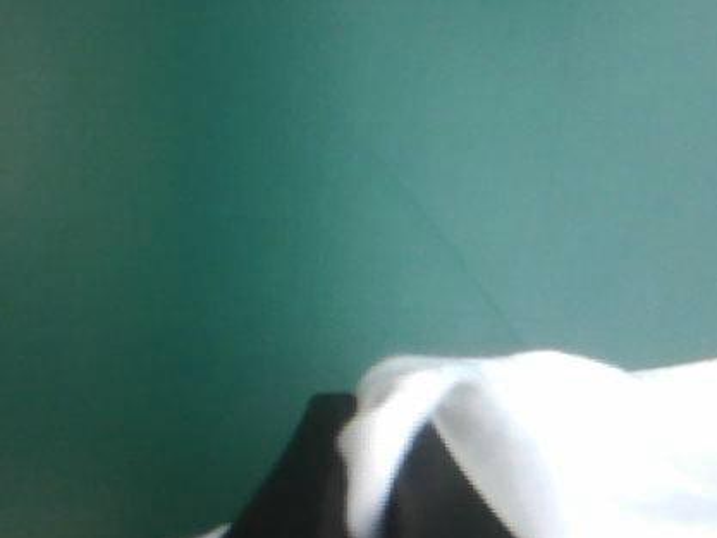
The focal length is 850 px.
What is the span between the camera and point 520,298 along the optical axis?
0.730 feet

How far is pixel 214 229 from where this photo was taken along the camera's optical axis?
0.23 m

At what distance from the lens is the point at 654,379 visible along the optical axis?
0.21 metres

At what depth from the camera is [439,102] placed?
0.24m

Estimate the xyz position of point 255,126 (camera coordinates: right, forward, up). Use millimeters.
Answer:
(-29, 238, 40)

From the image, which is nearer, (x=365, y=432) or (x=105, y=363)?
(x=365, y=432)

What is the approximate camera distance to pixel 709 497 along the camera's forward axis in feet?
0.67

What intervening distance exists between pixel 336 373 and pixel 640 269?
0.09 m

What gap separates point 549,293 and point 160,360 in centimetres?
10.2

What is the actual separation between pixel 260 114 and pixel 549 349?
0.335 ft

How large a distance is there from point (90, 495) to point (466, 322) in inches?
4.02

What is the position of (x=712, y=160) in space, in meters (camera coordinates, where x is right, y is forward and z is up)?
(0.097, 0.233, 0.030)

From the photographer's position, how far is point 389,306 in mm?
222

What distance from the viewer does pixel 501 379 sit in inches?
8.44

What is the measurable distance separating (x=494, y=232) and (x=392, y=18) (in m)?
0.07

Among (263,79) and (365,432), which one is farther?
(263,79)

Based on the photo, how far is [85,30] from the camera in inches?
9.74

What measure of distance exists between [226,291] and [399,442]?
0.429 feet

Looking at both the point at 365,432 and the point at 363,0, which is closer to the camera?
the point at 365,432

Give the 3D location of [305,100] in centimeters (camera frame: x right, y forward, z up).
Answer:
(-1.5, 24.0, 4.8)

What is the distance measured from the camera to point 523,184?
23.2 centimetres
